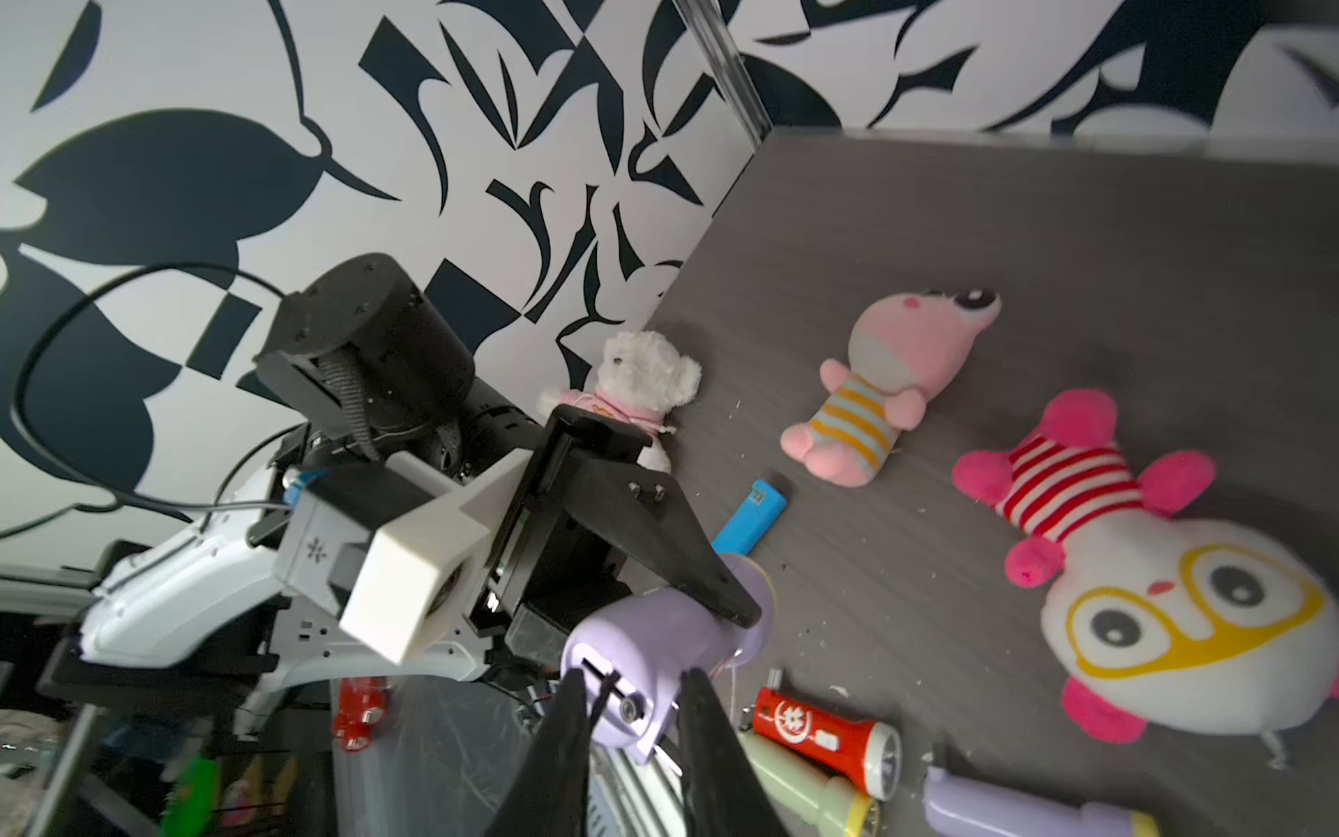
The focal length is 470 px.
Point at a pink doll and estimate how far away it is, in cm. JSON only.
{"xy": [913, 333], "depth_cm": 40.4}
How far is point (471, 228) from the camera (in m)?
0.632
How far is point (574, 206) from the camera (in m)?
0.697
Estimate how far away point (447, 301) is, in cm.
65.4
